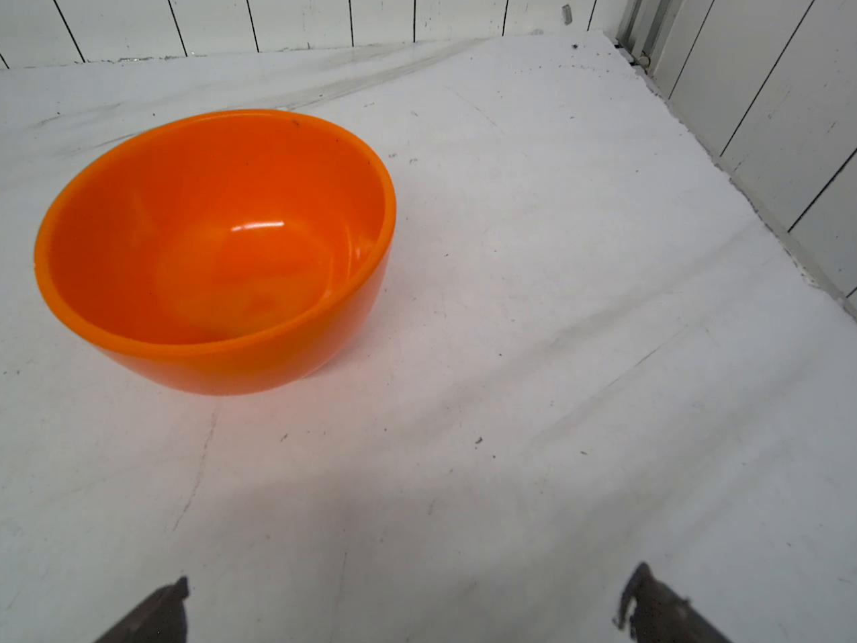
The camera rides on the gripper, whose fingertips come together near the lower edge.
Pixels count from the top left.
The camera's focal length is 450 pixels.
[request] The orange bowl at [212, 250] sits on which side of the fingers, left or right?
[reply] Left!
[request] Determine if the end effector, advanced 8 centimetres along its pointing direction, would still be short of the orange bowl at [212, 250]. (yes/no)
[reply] yes
